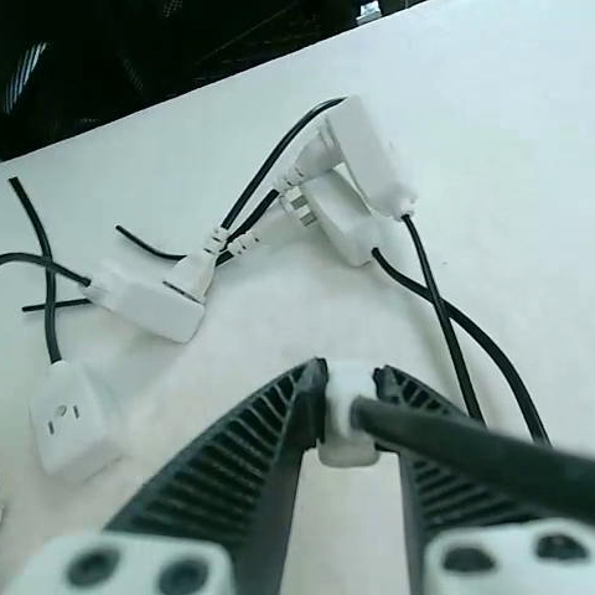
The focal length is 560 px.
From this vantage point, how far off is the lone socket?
23.4 centimetres.

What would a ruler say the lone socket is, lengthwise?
5.3 centimetres.

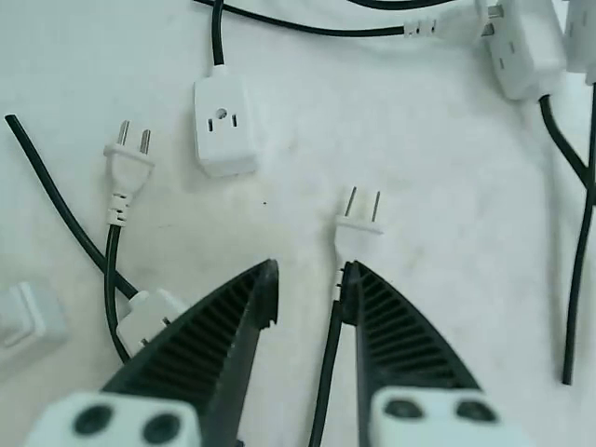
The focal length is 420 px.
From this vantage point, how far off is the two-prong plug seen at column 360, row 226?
20.1 centimetres.

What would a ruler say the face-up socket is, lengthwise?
5.3 centimetres.

